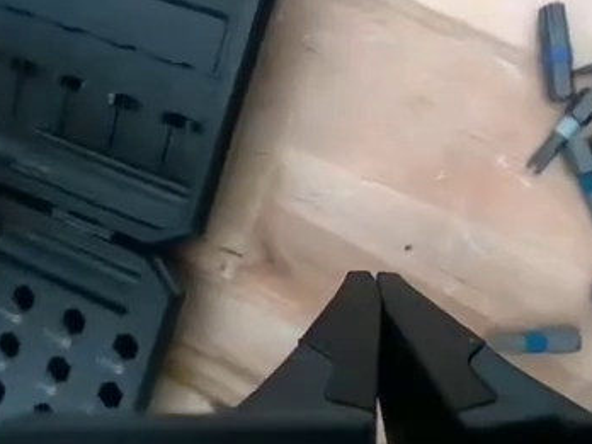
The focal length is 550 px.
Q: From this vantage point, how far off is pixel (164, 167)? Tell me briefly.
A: Depth: 0.158 meters.
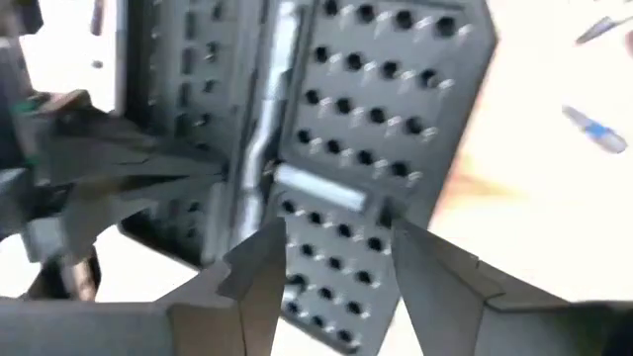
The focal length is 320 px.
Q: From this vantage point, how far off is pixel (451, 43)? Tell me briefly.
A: Depth: 0.120 meters.
